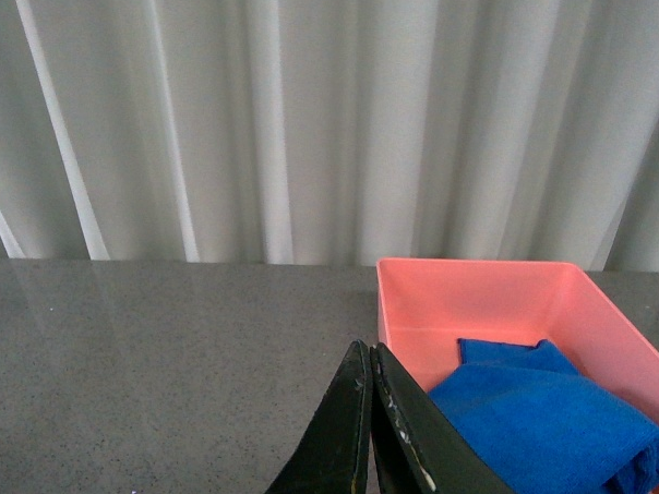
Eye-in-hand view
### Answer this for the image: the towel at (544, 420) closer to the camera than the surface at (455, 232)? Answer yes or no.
yes

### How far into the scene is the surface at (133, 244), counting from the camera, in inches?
29.2 inches

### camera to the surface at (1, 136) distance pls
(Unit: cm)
64.2 centimeters

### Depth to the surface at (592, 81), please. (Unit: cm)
60.0 centimeters

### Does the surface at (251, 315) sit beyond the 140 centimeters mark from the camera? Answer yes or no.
no

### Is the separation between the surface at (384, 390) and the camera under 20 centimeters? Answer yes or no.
yes

